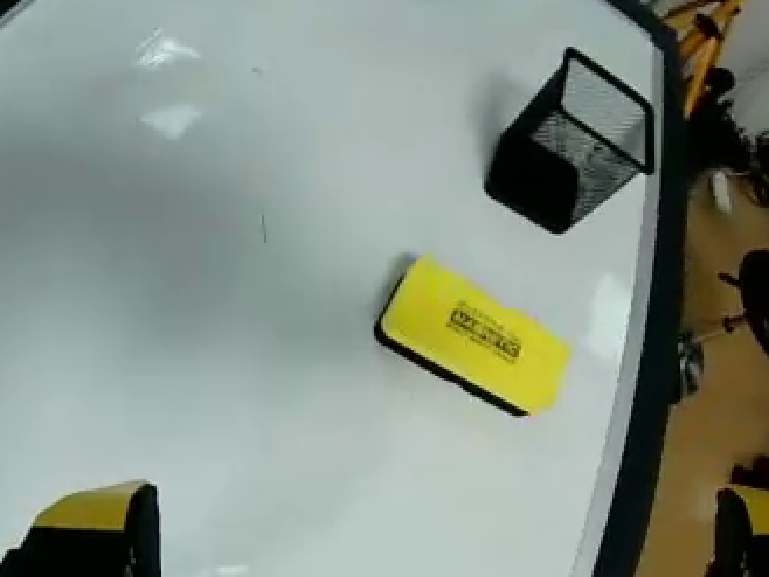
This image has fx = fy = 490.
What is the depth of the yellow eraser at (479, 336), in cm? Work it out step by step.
Actual size ≈ 5.3 cm
Endpoints: (453, 382), (499, 303)
Size in the image = √((499 - 453)² + (382 - 303)²) = 91 px
Distance from the camera = focal length × actual size / size in the image = 490 × 5.3 / 91 = 28.5 cm
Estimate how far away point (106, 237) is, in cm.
23.4
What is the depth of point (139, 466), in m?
0.201
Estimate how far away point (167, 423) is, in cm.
21.5
